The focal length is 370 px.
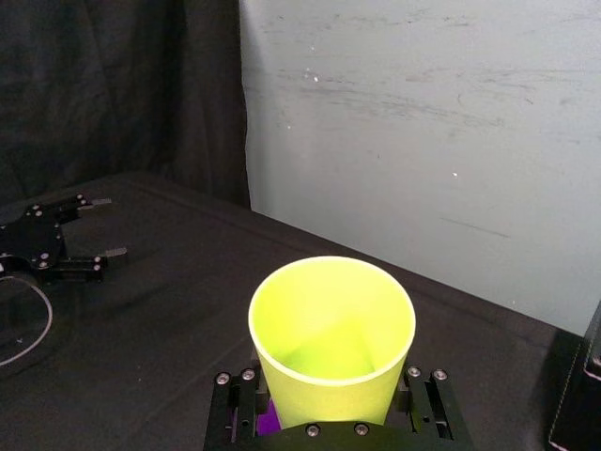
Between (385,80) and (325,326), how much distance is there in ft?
1.980

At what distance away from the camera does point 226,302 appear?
42.6 centimetres

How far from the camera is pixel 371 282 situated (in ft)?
0.510

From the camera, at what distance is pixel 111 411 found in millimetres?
305

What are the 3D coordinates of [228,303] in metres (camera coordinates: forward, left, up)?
(0.423, 0.086, -0.083)

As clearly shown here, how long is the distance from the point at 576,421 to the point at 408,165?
20.50 inches

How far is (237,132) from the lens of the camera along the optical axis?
825mm

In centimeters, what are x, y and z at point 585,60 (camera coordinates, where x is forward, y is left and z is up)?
(47.5, -36.4, 22.1)

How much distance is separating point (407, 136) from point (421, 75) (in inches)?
4.19

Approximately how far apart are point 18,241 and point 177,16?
610 millimetres

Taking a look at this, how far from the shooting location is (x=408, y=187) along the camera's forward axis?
0.716 m

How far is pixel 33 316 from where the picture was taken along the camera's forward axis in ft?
1.338

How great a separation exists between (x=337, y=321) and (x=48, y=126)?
2.433 feet

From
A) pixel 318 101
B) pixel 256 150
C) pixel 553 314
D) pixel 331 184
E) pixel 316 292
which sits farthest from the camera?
pixel 256 150

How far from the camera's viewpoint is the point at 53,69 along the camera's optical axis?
648 millimetres

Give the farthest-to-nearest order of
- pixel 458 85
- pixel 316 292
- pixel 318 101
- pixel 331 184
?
pixel 331 184 → pixel 318 101 → pixel 458 85 → pixel 316 292

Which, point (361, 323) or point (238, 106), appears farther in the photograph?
point (238, 106)

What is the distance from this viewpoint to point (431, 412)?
0.142 m

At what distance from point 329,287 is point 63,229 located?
0.585 meters

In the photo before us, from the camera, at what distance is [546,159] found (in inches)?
21.46

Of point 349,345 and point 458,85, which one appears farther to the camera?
point 458,85

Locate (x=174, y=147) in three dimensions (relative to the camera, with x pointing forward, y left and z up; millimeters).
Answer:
(868, 306, 196)

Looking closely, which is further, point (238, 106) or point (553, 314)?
point (238, 106)
